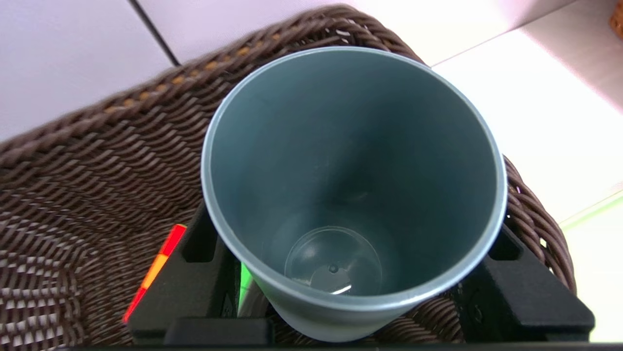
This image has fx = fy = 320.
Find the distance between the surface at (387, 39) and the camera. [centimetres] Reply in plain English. The surface at (387, 39) lies at roughly 17cm from the camera.
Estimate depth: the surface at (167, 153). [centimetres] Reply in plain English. The surface at (167, 153) appears at a camera distance of 21cm.
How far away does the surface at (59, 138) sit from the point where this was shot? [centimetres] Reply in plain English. The estimated depth of the surface at (59, 138) from the camera is 17cm.
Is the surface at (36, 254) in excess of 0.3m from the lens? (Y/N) N
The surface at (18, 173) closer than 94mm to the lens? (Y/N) N
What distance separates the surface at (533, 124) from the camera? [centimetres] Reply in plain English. The surface at (533, 124) is at a depth of 26cm.
